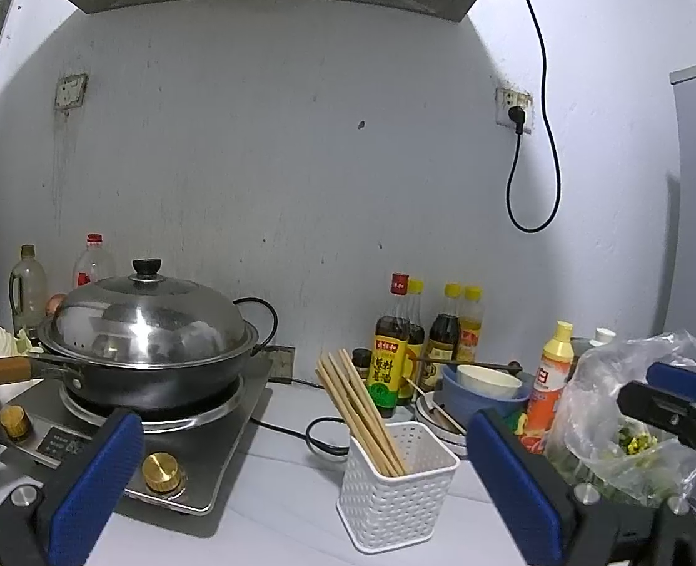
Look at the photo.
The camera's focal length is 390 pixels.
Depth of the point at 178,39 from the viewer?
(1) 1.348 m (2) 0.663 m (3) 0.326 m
2
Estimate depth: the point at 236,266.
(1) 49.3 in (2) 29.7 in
2
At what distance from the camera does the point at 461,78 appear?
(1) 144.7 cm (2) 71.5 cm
2
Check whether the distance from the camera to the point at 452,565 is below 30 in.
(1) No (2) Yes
2
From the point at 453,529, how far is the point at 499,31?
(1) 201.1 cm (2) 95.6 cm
2
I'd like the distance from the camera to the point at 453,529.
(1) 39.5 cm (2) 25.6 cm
1
